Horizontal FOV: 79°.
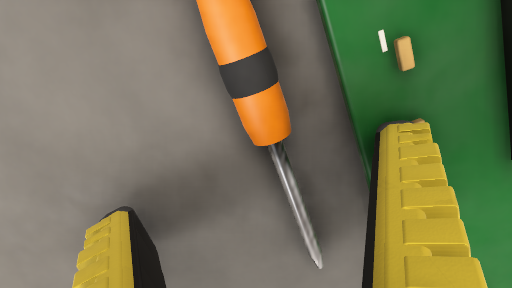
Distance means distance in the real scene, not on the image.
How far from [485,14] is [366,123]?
5.6 centimetres

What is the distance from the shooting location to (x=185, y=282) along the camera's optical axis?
0.168 meters

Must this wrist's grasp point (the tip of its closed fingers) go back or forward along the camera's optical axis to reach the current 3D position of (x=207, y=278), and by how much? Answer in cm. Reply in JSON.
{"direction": "forward", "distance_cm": 2.9}

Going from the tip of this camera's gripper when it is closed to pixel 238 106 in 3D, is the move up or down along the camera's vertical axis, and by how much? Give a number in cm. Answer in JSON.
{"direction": "up", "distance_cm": 3.6}

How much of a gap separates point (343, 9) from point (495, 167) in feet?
0.323

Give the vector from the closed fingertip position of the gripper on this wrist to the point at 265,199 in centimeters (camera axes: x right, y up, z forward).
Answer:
(0.4, -0.5, 1.1)

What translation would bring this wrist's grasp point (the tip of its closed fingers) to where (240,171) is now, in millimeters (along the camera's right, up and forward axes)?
(-8, 9, 5)

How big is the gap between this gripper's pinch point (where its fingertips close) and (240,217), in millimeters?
22

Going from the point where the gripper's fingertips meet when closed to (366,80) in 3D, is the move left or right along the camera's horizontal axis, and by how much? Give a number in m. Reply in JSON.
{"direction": "right", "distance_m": 0.042}

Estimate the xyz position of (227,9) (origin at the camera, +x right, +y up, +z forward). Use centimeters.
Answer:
(-0.9, 4.4, 10.2)

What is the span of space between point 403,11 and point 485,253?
0.128 meters

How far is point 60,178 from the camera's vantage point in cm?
14.3

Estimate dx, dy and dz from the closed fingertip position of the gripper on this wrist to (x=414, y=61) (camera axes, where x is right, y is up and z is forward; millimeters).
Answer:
(60, 53, -19)

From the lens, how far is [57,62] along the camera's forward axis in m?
0.123

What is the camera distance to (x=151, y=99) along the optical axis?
13.0 centimetres

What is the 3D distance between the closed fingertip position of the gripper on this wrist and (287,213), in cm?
2.4

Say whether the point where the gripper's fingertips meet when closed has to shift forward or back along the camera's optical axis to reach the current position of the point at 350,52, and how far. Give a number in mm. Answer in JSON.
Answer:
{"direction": "back", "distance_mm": 21}

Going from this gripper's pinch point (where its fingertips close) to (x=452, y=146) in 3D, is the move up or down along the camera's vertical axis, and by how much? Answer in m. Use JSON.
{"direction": "up", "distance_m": 0.021}

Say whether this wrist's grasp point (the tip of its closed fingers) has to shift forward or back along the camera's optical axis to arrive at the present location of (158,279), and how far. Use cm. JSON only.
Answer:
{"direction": "back", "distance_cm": 2.4}

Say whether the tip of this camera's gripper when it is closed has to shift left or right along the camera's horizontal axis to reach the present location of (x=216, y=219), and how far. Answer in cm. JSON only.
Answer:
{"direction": "left", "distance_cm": 2.0}
